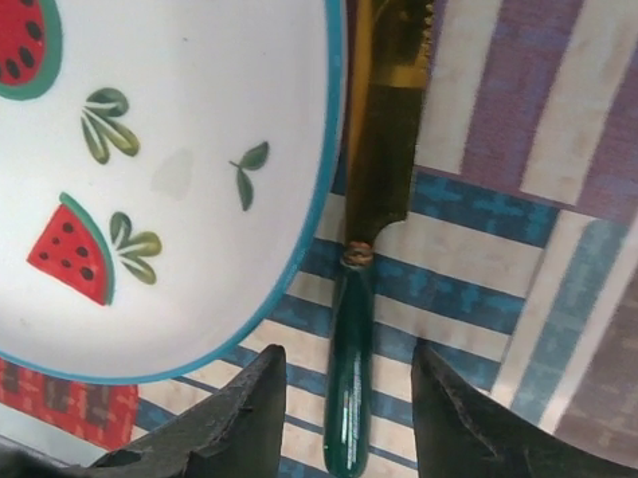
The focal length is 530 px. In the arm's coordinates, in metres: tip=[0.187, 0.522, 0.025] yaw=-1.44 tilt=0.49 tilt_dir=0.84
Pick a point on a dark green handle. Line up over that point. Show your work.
Dark green handle: pixel (351, 377)
Where the gripper would land: (349, 351)
Error right in the picture ≈ 0.001 m
Error up in the picture ≈ -0.008 m
Picture right, in the arm's axes = (cos(yaw), sin(yaw)) = (cos(-1.44), sin(-1.44)) = (0.130, -0.991)
Picture up, in the arm's axes = (-sin(yaw), cos(yaw)) = (0.991, 0.130)
Move = error right * picture right + error up * picture up = 0.001 * (0.130, -0.991) + (-0.008) * (0.991, 0.130) = (-0.008, -0.002) m
New position = tip + move = (0.187, 0.522) + (-0.008, -0.002) = (0.179, 0.520) m
Length of the move = sqrt((-0.008)^2 + (-0.002)^2) = 0.008 m
Lined up before the move (within 0.02 m)? 0.008 < 0.02, so yes
